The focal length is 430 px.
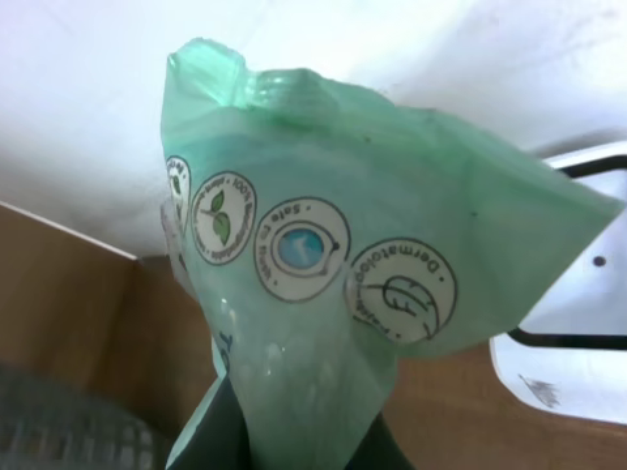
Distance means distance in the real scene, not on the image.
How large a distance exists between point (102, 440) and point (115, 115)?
0.31 m

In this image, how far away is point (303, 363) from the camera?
0.06 meters

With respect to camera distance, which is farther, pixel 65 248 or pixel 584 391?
pixel 65 248

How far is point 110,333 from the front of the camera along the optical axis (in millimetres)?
770

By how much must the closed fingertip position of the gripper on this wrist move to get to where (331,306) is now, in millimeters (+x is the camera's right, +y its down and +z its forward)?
(9, -24, -31)

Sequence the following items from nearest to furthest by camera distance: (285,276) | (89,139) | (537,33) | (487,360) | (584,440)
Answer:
1. (285,276)
2. (537,33)
3. (584,440)
4. (487,360)
5. (89,139)

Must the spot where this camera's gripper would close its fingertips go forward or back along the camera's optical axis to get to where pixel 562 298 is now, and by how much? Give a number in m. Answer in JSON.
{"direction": "forward", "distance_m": 0.115}

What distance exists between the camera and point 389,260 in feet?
0.21

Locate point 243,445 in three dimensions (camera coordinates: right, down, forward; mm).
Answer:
(-10, 31, 61)

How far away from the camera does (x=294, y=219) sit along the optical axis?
0.07 m

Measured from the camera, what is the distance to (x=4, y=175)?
1.899 feet

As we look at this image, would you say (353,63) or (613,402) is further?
(353,63)

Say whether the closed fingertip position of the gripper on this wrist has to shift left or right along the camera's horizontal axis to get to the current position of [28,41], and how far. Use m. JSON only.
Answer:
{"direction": "left", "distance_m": 0.201}

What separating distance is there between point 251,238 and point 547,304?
0.642 feet

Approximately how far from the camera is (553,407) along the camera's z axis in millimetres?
235

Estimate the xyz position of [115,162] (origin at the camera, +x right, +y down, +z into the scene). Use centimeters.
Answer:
(-21.8, -8.0, 45.2)

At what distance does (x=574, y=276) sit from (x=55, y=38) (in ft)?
1.15

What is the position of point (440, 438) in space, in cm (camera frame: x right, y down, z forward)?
(8.5, 13.6, 28.8)

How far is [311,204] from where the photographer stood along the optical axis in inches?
2.66

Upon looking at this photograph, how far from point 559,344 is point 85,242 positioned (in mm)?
788

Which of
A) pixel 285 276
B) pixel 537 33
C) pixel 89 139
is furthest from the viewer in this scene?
pixel 89 139

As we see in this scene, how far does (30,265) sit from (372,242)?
0.81 m

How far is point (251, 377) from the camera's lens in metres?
0.06

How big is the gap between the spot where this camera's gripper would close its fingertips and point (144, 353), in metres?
0.62

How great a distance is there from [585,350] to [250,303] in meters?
0.19

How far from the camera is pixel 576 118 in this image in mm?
238
